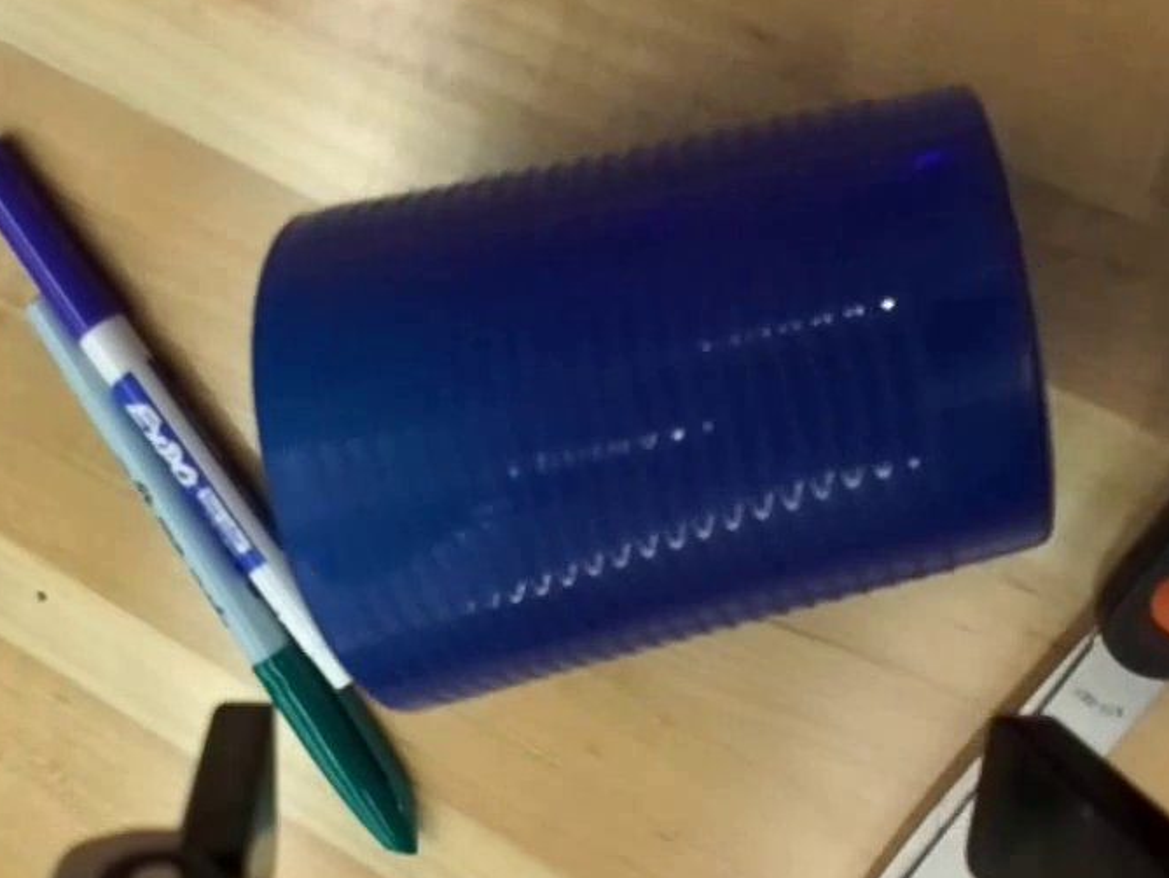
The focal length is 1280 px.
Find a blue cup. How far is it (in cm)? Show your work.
Position in the image: (654, 401)
Edge pixels: (268, 479), (1033, 326)
Size in pixels = √((1033 − 268)² + (479 − 326)²) = 780 px
True size ≈ 9.3 cm
Depth = focal length × true size / size in pixels = 1280 × 9.3 / 780 = 15.3 cm
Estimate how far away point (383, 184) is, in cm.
23.5
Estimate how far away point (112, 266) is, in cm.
26.4
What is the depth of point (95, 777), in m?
0.32
